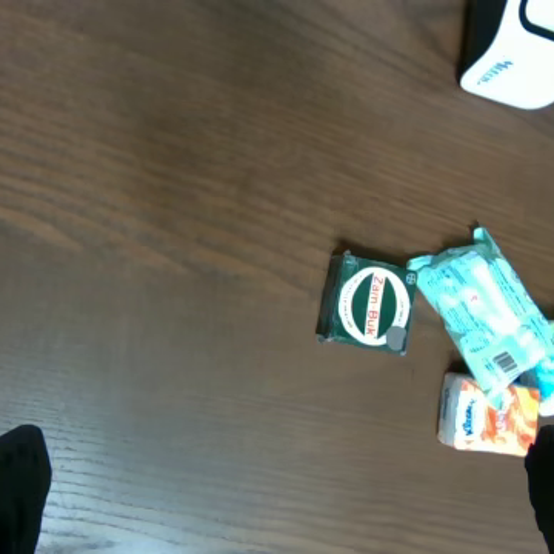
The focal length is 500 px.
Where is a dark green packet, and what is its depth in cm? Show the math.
Location: (370, 287)
Edge pixels: (323, 294), (411, 309)
Size in pixels = sqrt((411 - 323)^2 + (309 - 294)^2) = 89 px
Actual size: about 6.5 cm
Depth = focal length * actual size / size in pixels = 500 * 6.5 / 89 = 36.5 cm
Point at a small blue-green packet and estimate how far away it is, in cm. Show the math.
Location: (503, 336)
Edge pixels: (450, 250), (525, 370)
Size in pixels = sqrt((525 - 450)^2 + (370 - 250)^2) = 142 px
Actual size: about 10.5 cm
Depth = focal length * actual size / size in pixels = 500 * 10.5 / 142 = 37.0 cm
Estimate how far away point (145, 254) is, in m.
0.34
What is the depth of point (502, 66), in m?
0.37
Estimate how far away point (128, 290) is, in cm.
33.4
